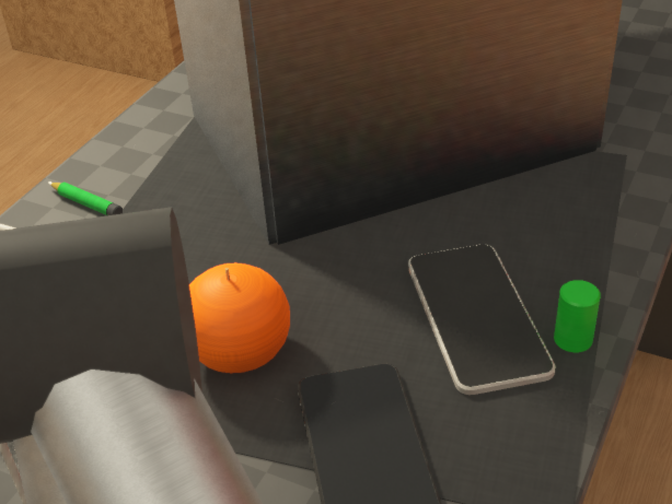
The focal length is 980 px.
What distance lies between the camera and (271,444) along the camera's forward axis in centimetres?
68.2

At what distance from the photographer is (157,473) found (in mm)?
346

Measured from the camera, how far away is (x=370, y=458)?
658 mm

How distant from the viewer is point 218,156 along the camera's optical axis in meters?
0.960

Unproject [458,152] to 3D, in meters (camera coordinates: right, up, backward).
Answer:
(0.109, 0.089, -0.870)

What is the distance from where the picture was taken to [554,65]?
2.802 feet

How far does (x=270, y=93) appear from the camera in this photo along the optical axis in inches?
29.88

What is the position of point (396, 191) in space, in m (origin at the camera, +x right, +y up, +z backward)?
(0.054, 0.054, -0.870)

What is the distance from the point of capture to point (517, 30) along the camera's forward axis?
2.676 ft

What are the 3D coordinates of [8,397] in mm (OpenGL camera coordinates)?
(-119, -53, -355)

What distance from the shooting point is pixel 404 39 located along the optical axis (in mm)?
778

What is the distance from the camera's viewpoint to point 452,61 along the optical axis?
809 millimetres

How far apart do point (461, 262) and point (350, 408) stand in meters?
0.180

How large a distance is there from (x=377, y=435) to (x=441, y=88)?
1.015ft

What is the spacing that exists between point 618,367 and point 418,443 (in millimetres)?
169
